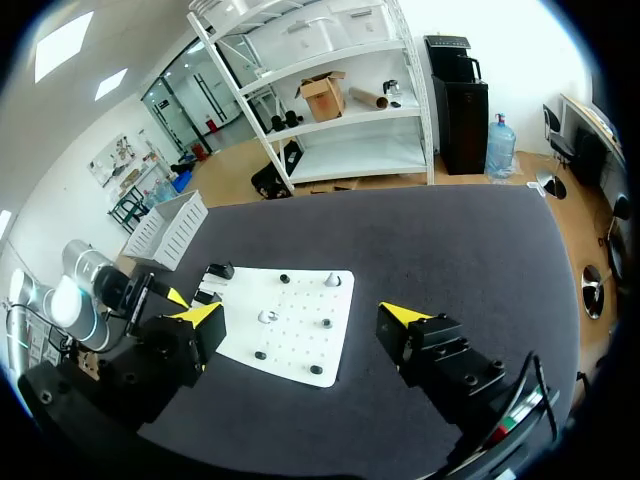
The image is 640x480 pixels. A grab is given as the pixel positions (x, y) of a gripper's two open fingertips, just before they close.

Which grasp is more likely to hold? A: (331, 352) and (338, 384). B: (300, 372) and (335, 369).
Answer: B

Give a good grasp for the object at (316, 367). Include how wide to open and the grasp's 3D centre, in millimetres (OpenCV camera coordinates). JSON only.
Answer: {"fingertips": [[306, 372], [329, 366]], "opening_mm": 30, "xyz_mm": [12, 161, 213]}

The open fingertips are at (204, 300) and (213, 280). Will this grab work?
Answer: No

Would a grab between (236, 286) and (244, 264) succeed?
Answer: No

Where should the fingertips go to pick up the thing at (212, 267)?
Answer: [[209, 275], [240, 268]]

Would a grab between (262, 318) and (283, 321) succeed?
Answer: Yes

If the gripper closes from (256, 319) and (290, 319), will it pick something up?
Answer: Yes

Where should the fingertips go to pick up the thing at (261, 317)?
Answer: [[270, 331], [275, 308]]

